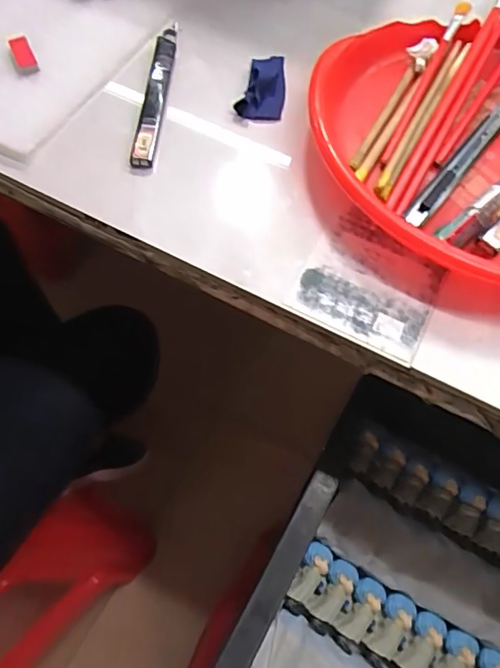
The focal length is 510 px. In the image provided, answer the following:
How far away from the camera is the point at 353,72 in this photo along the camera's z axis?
0.369 m

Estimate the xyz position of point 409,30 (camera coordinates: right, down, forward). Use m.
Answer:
(0.122, -0.231, 0.383)

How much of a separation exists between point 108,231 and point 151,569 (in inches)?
33.06

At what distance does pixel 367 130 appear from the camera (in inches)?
13.74

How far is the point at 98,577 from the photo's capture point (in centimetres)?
77.7

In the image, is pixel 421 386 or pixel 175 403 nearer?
pixel 421 386

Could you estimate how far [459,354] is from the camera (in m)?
0.289

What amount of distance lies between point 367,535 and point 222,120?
0.371 metres

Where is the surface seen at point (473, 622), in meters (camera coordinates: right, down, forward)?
(0.190, 0.246, 0.434)

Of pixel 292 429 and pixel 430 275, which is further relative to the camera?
pixel 292 429

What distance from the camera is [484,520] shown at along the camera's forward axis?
48.0 centimetres

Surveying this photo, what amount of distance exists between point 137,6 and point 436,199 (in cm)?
28.8

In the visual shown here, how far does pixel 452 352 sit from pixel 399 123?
0.168 m

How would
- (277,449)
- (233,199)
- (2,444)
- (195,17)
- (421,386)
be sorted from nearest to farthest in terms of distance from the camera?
(421,386) → (233,199) → (195,17) → (2,444) → (277,449)

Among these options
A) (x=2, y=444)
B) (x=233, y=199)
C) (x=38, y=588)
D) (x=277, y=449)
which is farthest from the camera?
(x=277, y=449)

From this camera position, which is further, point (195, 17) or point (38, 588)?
point (38, 588)

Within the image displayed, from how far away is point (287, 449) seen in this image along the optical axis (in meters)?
1.012

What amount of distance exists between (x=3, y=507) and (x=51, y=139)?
31.6 cm

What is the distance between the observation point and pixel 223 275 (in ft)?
0.999

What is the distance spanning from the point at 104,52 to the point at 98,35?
18 mm

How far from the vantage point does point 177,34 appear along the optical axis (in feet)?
1.272

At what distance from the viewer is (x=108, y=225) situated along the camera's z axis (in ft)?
1.047

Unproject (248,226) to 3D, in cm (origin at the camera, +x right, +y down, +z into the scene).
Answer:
(-0.1, -6.8, 32.1)
